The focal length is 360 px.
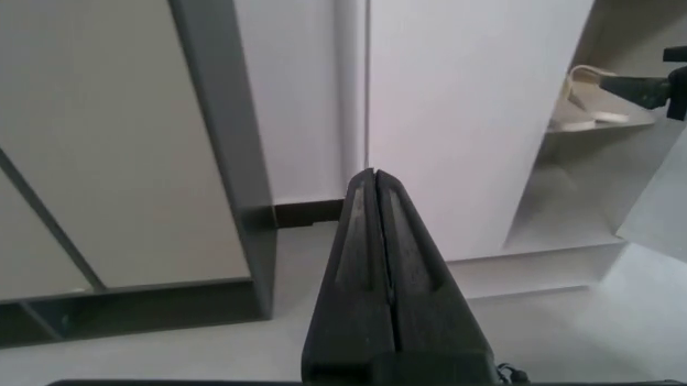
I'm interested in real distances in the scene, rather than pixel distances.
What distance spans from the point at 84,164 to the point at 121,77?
0.127 m

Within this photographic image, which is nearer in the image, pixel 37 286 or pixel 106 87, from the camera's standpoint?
pixel 106 87

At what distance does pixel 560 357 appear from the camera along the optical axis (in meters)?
0.624

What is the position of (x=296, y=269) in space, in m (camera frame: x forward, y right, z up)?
(0.757, -0.098, -0.162)

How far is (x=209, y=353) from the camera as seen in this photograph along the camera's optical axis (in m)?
0.623

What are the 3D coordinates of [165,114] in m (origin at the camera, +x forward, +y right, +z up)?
(0.401, -0.197, 0.087)

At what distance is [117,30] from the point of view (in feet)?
1.127

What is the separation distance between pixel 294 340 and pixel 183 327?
0.662 feet

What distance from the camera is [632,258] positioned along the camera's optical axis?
0.772 m

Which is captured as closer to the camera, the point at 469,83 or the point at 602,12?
the point at 469,83

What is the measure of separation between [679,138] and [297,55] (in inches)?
23.90

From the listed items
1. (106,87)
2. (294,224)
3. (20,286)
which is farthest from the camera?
(294,224)

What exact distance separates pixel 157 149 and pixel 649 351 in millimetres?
860

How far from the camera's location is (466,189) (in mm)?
535

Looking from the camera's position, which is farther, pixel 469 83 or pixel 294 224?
pixel 294 224

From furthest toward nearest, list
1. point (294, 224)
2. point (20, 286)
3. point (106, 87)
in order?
point (294, 224)
point (20, 286)
point (106, 87)

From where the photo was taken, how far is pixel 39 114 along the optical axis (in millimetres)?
382

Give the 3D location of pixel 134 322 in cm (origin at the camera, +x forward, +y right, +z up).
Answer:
(63.8, -37.2, -23.2)

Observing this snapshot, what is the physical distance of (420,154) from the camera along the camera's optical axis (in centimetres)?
48.3

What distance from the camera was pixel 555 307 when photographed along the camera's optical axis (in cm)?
69.5

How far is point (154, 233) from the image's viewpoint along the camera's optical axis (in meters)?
0.503

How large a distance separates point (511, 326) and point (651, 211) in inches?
11.98

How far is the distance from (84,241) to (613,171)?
0.862m
